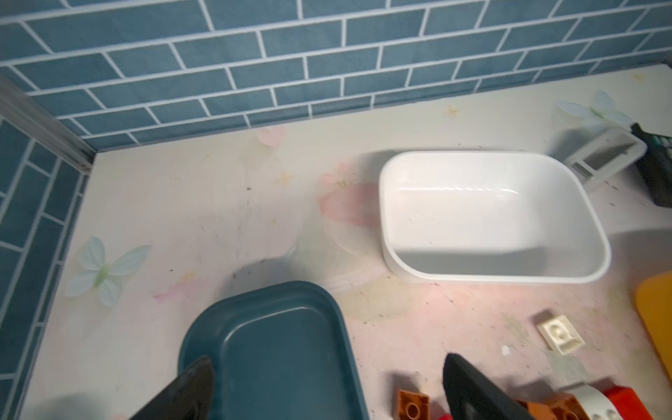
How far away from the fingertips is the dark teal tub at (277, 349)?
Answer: ~21.6 cm
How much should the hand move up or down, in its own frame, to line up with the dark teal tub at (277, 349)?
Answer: down by 16.0 cm
